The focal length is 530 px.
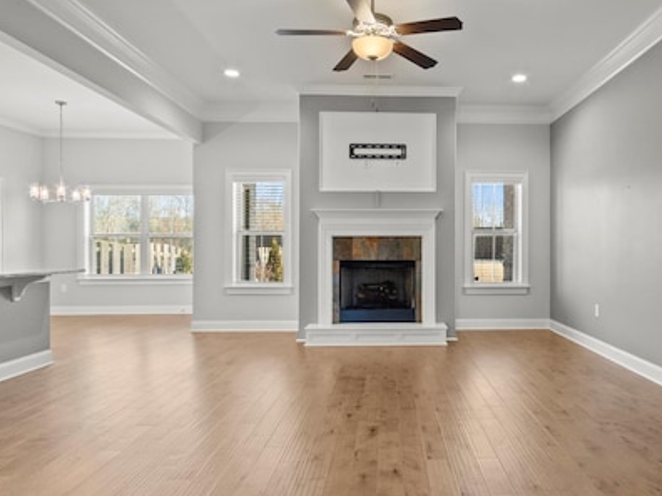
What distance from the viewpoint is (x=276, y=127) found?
7.39 meters

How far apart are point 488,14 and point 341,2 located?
120 centimetres

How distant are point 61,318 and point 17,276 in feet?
14.9

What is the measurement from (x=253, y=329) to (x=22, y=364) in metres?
2.82

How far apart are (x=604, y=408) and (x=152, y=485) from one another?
2821mm

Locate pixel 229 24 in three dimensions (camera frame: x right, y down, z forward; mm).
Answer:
(-842, -1928, 4680)

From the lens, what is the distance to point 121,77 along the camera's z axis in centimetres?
528

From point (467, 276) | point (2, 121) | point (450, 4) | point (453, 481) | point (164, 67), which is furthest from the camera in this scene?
point (2, 121)

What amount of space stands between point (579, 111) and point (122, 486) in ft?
18.8

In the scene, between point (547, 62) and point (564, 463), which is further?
point (547, 62)

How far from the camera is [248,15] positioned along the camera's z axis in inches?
177

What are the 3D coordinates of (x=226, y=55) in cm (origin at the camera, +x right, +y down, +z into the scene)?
(-102, -193, 547)

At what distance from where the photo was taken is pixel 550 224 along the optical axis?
6.83 m

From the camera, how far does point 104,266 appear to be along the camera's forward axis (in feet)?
30.3

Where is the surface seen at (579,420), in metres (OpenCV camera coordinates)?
(1.60, 1.11, 3.21)

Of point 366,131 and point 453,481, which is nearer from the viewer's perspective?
point 453,481

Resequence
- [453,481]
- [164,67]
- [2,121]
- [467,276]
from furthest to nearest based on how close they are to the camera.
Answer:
[2,121]
[467,276]
[164,67]
[453,481]

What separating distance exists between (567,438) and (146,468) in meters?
2.28

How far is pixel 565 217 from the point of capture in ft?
20.6

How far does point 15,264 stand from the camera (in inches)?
350

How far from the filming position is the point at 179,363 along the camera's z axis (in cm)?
537

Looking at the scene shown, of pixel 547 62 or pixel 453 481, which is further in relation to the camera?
pixel 547 62

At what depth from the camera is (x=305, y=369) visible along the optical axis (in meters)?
4.92
